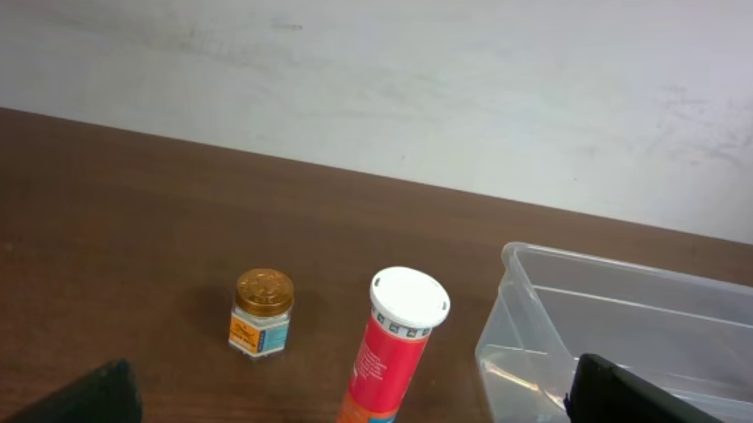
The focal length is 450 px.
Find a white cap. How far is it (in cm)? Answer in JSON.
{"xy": [408, 296], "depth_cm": 18.1}
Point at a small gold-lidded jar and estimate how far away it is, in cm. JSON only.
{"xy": [264, 285], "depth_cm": 30.0}
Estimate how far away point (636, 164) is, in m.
0.665
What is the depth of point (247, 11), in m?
0.529
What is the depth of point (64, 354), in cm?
28.4
